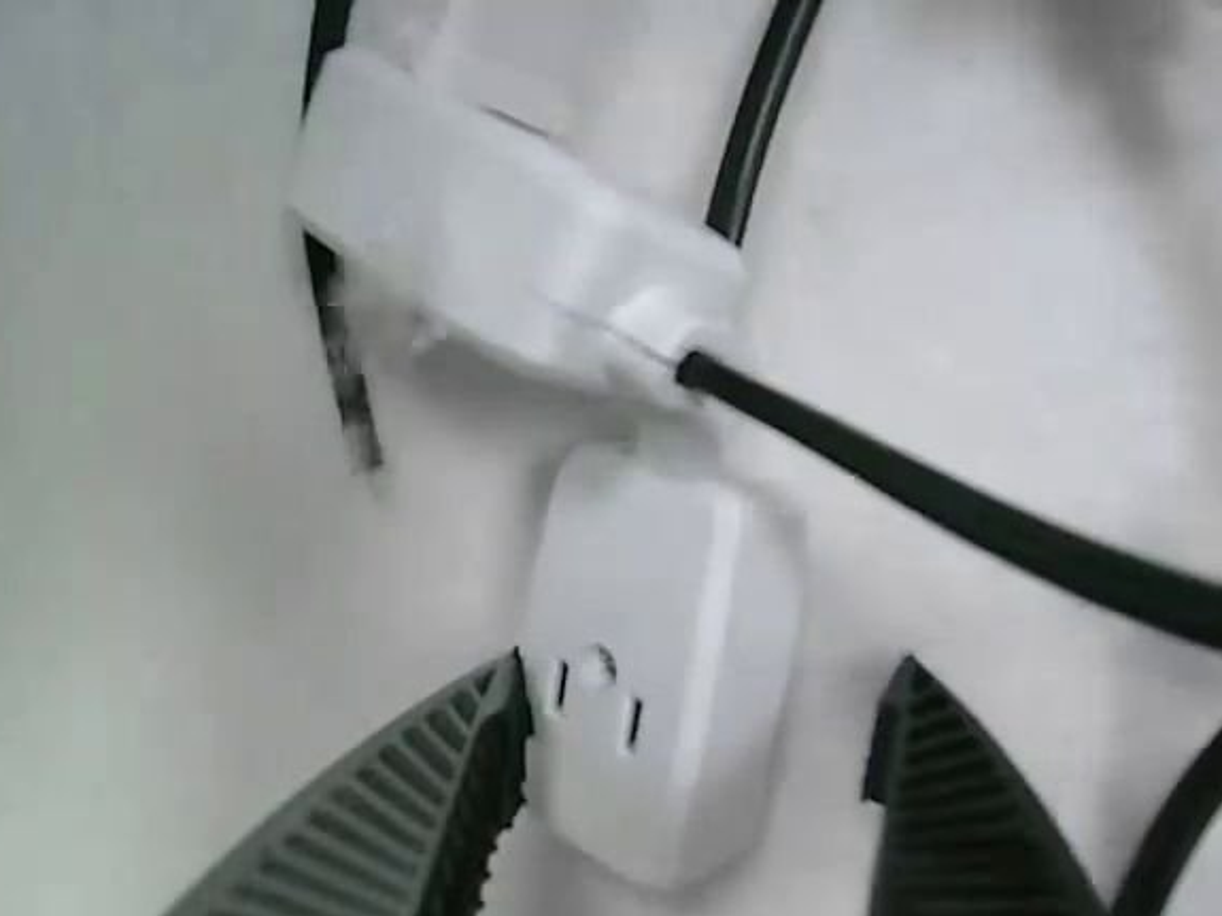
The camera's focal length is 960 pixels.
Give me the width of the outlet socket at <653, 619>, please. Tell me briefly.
Looks like 1.6 inches.
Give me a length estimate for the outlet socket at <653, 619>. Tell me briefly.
About 2.3 inches.
